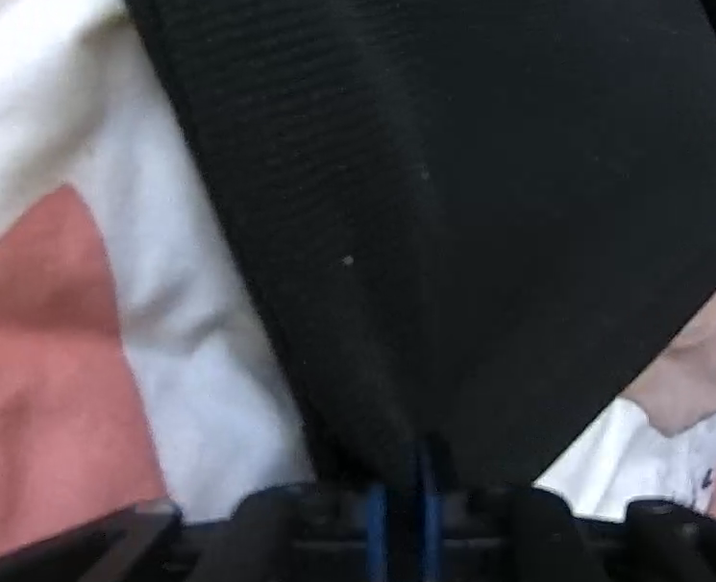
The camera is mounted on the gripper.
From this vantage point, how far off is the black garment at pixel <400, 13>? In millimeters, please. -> Estimated at 149 millimeters.
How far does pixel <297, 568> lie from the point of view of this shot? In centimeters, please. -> 9.1 centimeters.
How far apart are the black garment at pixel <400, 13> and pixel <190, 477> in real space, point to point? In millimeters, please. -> They're about 106 millimeters apart.
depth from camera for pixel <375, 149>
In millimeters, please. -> 128 millimeters.
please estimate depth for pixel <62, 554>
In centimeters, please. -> That's 8.3 centimeters.
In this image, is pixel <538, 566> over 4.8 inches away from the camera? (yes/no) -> no
